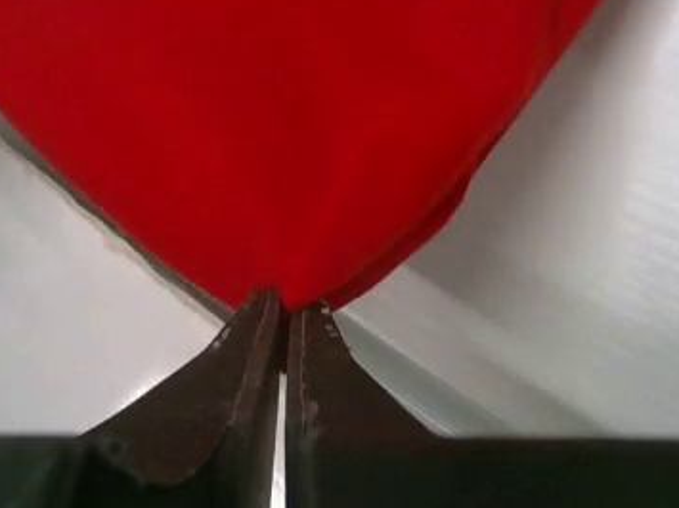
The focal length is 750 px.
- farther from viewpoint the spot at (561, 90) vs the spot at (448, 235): spot at (448, 235)
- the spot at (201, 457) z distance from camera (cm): 7.1
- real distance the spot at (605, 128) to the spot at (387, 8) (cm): 6.1
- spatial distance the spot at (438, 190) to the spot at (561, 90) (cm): 3.9
